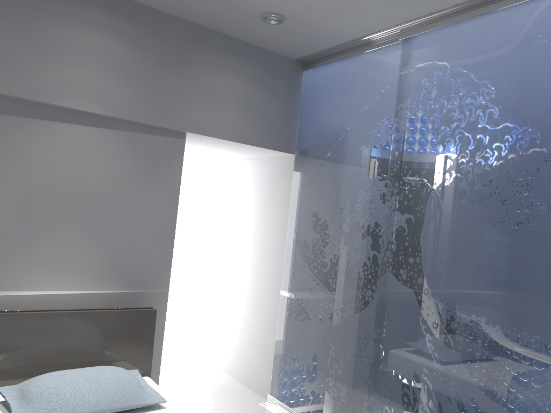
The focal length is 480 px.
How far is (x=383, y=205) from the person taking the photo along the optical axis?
9.91 feet

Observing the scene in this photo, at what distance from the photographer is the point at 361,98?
3277 millimetres

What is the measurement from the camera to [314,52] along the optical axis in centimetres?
361

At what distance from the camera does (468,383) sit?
241 centimetres

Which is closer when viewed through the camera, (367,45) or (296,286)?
(367,45)

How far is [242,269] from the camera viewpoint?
14.3 feet

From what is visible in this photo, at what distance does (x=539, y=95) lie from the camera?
7.42 ft

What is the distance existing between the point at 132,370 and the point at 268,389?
4.60 ft

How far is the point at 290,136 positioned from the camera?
3.82m

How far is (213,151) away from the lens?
425 centimetres

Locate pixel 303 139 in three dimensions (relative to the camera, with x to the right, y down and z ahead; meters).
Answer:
(0.22, -0.53, 3.77)

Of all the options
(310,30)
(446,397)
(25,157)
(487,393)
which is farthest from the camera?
(310,30)

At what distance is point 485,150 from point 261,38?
1.79m

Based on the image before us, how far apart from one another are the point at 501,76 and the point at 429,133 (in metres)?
0.48

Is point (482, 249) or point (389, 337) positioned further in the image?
point (389, 337)

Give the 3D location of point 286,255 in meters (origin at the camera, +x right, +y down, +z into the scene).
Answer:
(0.09, 0.39, 3.79)

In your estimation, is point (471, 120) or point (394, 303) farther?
point (394, 303)

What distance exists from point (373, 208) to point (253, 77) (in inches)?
53.7

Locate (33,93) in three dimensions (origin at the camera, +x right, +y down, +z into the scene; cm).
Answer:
(-137, -64, 270)

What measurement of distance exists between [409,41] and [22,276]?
2709 millimetres

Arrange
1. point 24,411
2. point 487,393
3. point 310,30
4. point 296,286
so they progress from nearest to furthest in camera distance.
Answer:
point 24,411 → point 487,393 → point 310,30 → point 296,286

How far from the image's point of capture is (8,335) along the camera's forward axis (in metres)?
2.54

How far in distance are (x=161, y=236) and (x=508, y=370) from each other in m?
2.20
